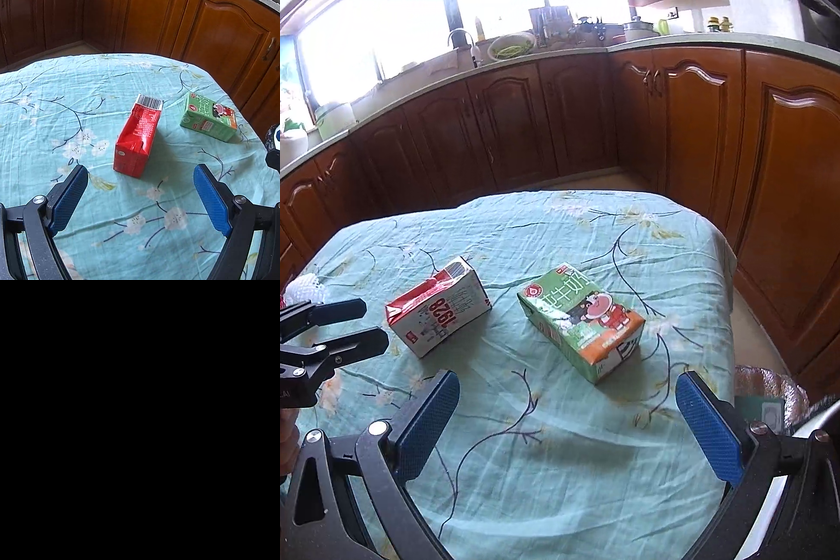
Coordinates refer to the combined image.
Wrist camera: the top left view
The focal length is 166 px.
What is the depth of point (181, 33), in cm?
68.4
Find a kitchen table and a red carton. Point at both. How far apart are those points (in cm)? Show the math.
Kitchen table: pixel (13, 112), depth ≈ 18.4 cm
Red carton: pixel (138, 136), depth ≈ 14.7 cm
Gap in the image plane ≈ 17.9 cm
Depth gap = 18.4 − 14.7 = 3.7 cm
Distance = √(gap in the image plane² + depth gap²) = √(17.9² + 3.7²) = 18.3 cm
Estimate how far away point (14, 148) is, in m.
0.15
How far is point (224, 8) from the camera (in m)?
0.48
